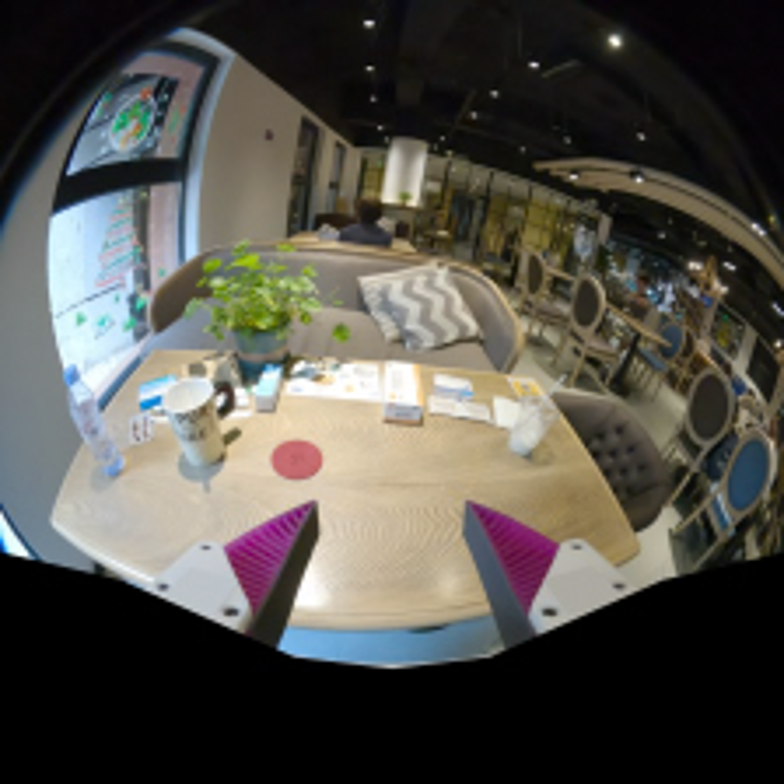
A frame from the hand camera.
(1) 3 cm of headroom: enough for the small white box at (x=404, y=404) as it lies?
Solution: Nope.
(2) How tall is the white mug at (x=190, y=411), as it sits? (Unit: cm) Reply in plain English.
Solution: The white mug at (x=190, y=411) rises 12.8 cm from the table.
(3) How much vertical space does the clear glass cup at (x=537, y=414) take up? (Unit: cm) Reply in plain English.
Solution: In this pose, the height of the clear glass cup at (x=537, y=414) is 11.5 cm.
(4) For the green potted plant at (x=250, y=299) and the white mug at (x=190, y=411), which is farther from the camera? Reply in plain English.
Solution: Of the pair the green potted plant at (x=250, y=299) and the white mug at (x=190, y=411), the one farther out is the green potted plant.
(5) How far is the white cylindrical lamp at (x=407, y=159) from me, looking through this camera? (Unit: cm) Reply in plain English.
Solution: The white cylindrical lamp at (x=407, y=159) has a depth from the camera of 395.9 cm.
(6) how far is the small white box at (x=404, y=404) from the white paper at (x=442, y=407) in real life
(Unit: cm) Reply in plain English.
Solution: The 3D distance between the white paper at (x=442, y=407) and the small white box at (x=404, y=404) comes to 12.5 cm.
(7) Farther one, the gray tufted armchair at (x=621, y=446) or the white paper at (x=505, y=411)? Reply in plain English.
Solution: Of the gray tufted armchair at (x=621, y=446) and the white paper at (x=505, y=411), the camera is farther from the gray tufted armchair.
